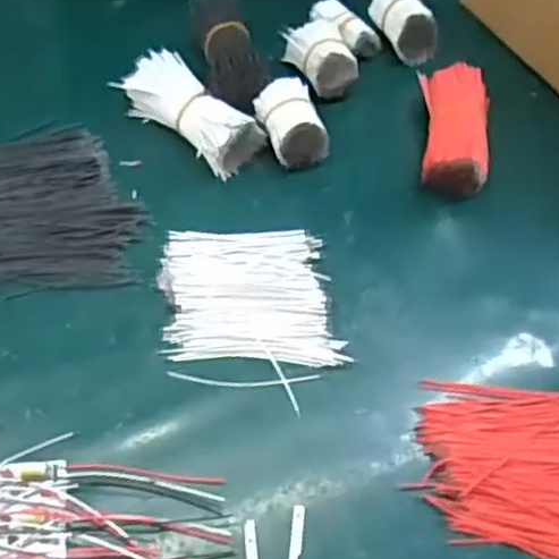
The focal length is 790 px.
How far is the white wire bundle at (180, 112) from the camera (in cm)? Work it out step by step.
Edges: (135, 63), (249, 161)
Actual span ≈ 9.8 cm
Span in the image = √((249 − 135)² + (161 − 63)²) = 150 px
Depth = focal length × actual span / span in the image = 790 × 9.8 / 150 = 51.6 cm
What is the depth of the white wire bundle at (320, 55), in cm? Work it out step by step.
Edges: (287, 30), (346, 91)
Actual span ≈ 5.9 cm
Span in the image = √((346 − 287)² + (91 − 30)²) = 85 px
Depth = focal length × actual span / span in the image = 790 × 5.9 / 85 = 54.8 cm
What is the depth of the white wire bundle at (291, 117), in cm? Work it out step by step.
Edges: (274, 79), (312, 165)
Actual span ≈ 6.1 cm
Span in the image = √((312 − 274)² + (165 − 79)²) = 94 px
Depth = focal length × actual span / span in the image = 790 × 6.1 / 94 = 51.3 cm
